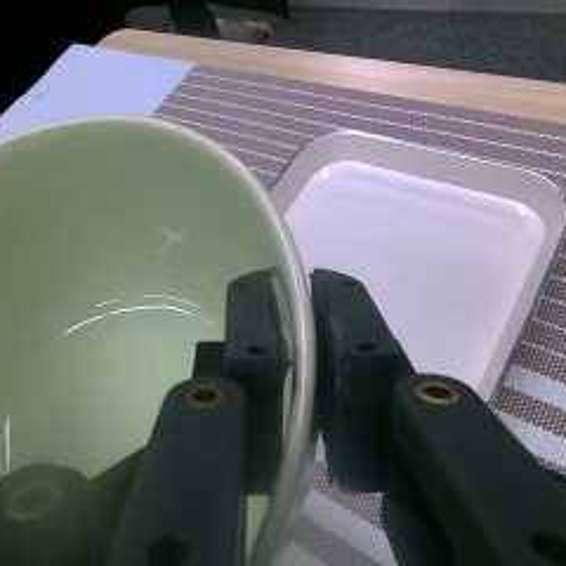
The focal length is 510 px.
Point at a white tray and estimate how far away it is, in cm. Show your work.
Location: (437, 222)
Edge pixels: (274, 187), (535, 296)
Span in the image = √((535 - 274)² + (296 - 187)²) = 283 px
Actual span ≈ 15.3 cm
Depth = focal length · actual span / span in the image = 510 · 15.3 / 283 = 27.6 cm
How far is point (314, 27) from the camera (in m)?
1.600
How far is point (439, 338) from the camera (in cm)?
24.2
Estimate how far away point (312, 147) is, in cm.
31.8
